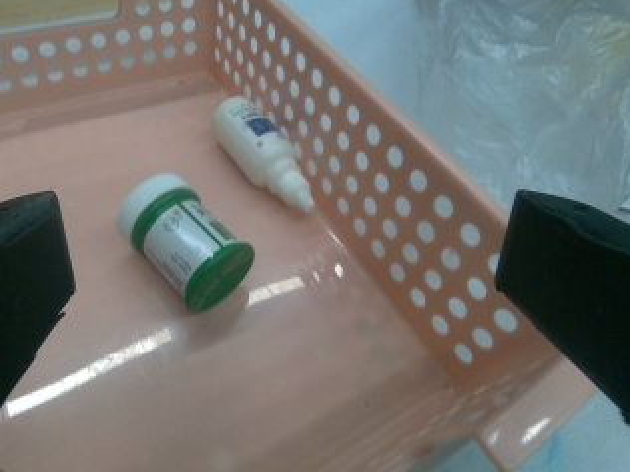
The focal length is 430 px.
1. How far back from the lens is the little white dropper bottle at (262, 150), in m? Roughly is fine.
0.23 meters.
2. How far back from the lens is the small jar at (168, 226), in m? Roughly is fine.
0.19 meters.
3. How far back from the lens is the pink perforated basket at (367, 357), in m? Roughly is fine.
0.20 meters.
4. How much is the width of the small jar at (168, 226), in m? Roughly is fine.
0.03 meters.
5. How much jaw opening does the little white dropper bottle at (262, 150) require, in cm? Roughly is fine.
3 centimeters.
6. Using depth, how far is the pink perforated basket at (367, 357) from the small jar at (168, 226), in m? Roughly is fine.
0.11 meters.
